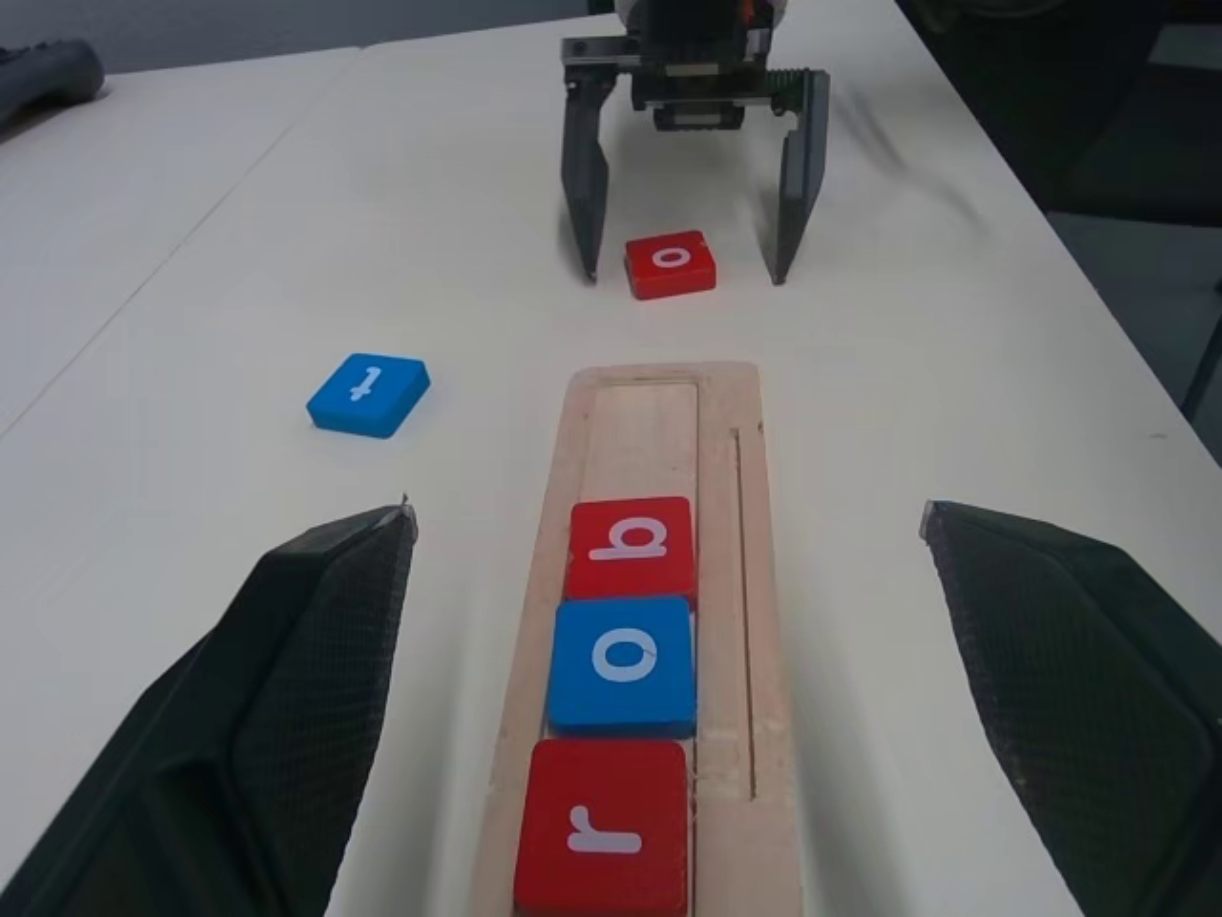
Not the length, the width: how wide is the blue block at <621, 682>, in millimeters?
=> 26 mm
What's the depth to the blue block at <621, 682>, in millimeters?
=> 134 mm
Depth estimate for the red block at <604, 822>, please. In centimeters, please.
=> 11.4 cm
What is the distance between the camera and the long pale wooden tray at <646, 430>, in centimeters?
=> 18.6 cm
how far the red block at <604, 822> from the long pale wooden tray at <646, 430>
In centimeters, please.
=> 9.6 cm
